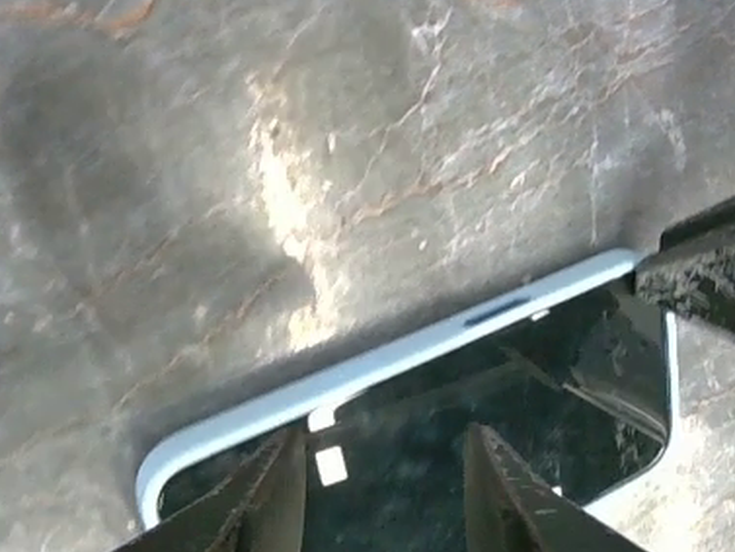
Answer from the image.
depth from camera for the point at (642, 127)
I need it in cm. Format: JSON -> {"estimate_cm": 20.4}
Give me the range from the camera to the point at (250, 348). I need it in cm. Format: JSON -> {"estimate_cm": 17.8}
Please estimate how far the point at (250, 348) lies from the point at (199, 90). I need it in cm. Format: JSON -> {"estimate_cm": 5.8}
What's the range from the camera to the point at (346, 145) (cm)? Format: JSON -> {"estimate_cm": 17.3}
